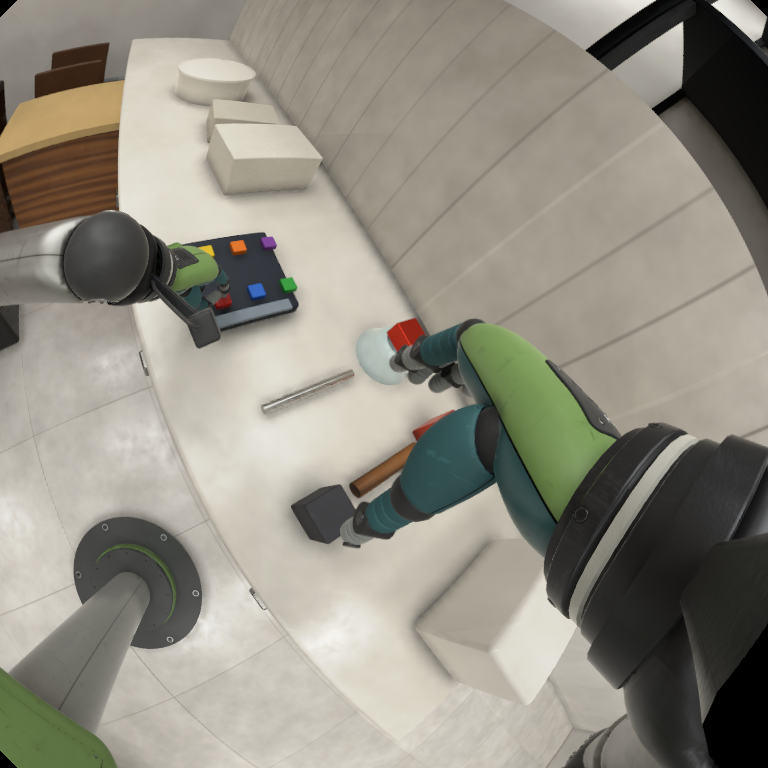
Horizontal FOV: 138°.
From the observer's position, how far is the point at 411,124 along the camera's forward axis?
513 mm

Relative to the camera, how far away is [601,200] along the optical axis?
1.141 feet

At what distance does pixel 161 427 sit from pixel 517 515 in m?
1.383

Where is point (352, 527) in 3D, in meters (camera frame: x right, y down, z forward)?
(-0.016, 0.073, 0.150)

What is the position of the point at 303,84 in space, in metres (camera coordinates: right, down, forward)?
(-0.249, -0.925, 0.657)

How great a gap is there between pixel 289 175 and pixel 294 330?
388 millimetres

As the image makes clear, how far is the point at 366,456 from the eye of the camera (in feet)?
1.690

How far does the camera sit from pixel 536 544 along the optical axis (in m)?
0.072

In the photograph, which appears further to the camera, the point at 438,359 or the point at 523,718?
the point at 523,718

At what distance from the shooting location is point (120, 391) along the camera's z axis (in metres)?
1.015

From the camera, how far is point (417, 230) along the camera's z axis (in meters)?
0.615

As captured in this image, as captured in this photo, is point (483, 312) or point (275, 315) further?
point (483, 312)

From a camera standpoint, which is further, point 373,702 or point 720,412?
point 373,702

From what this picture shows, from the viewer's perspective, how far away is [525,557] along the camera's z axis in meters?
0.463

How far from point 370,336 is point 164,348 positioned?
0.352 metres

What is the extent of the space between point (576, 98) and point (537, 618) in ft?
2.650

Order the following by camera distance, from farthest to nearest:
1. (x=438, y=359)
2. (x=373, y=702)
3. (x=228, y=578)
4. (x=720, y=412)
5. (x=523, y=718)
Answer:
(x=523, y=718) → (x=228, y=578) → (x=373, y=702) → (x=720, y=412) → (x=438, y=359)

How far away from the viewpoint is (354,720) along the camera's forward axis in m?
0.938

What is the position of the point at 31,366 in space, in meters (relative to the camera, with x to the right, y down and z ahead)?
(-1.525, -0.076, 0.771)

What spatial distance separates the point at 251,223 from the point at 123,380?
100.9 cm

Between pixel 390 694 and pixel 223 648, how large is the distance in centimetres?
98.5

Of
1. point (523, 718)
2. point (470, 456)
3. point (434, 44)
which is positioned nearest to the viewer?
point (470, 456)

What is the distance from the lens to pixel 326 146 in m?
0.699
